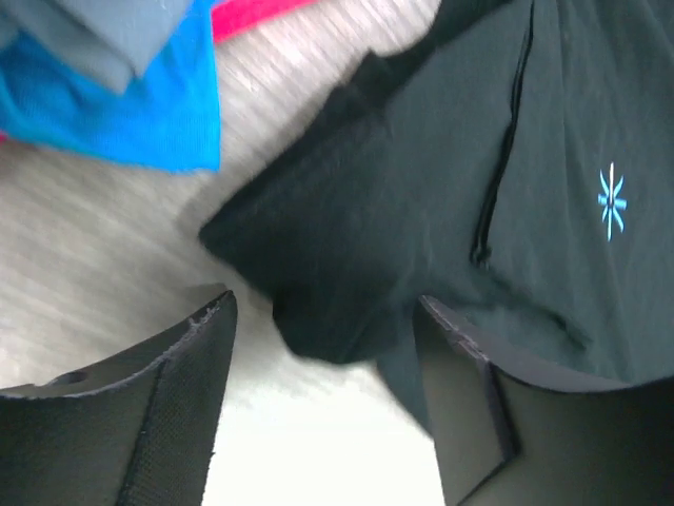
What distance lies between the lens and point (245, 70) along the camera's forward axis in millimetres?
154

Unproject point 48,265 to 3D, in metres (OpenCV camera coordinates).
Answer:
(-0.086, 0.003, 0.122)

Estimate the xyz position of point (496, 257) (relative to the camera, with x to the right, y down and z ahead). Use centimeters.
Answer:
(8.6, 0.1, 22.3)

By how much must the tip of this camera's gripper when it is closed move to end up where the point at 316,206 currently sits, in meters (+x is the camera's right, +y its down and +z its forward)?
(-0.005, -0.038, 0.015)

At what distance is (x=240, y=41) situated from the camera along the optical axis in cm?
15.2

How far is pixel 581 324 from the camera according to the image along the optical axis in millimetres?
280

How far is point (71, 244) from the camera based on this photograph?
125 millimetres

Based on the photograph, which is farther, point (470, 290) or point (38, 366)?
point (470, 290)

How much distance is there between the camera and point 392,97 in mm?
184

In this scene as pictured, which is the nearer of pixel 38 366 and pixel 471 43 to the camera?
pixel 38 366

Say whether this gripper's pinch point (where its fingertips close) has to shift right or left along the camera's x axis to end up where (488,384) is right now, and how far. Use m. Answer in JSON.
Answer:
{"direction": "right", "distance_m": 0.033}

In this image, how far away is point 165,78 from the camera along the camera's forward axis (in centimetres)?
11.1

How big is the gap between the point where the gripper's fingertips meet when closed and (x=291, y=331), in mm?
23

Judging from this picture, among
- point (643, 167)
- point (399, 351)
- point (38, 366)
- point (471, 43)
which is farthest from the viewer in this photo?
point (643, 167)

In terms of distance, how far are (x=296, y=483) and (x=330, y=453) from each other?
1.8 cm

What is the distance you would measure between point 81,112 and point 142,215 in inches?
1.66

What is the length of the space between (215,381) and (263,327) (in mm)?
41

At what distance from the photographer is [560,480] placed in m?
0.062

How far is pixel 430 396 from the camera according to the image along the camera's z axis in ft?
0.416

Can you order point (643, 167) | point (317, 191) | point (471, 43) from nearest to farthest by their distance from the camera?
point (317, 191) < point (471, 43) < point (643, 167)

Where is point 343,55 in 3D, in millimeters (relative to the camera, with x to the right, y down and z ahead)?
(3, -86, 177)

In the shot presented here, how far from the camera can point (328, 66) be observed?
6.81 inches

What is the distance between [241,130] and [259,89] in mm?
18

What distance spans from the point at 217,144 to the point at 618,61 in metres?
0.315

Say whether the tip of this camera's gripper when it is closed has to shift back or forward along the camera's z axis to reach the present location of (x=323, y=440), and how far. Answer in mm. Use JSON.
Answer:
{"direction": "forward", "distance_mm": 26}

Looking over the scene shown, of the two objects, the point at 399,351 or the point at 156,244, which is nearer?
the point at 156,244

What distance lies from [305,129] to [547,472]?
142 mm
